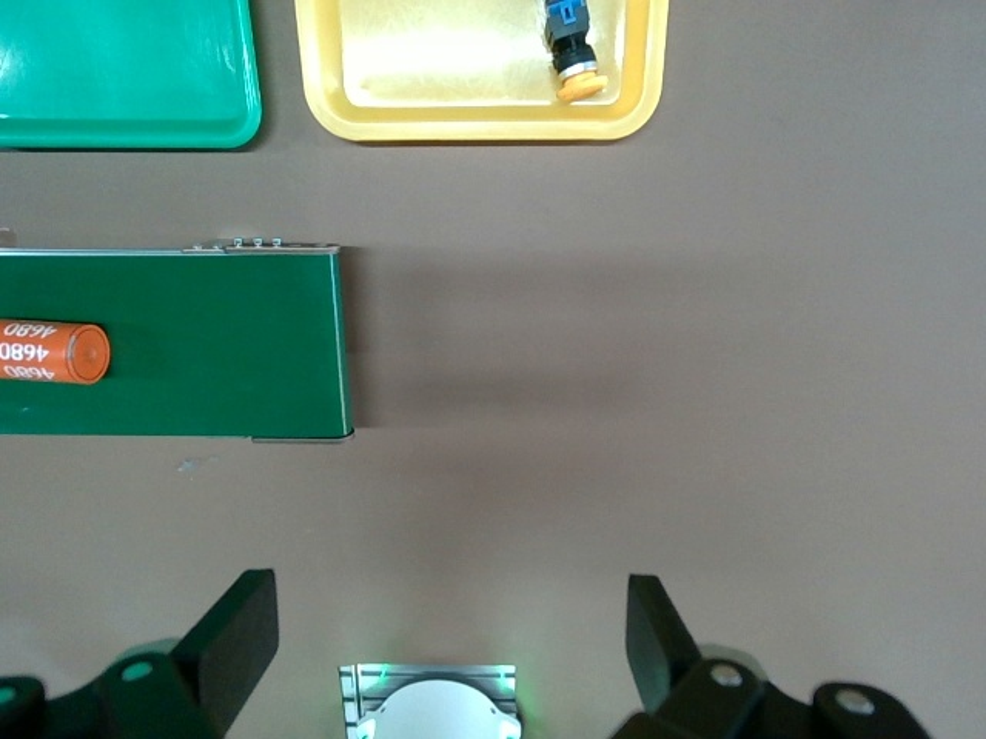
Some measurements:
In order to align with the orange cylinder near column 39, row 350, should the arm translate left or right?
left
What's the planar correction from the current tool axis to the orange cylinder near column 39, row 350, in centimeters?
32.2 centimeters left, then 4.4 centimeters up
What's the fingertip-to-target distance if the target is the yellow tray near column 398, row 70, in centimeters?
42.0 centimeters
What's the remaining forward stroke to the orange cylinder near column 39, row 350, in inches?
11.0 inches
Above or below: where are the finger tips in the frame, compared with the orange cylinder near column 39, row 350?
below
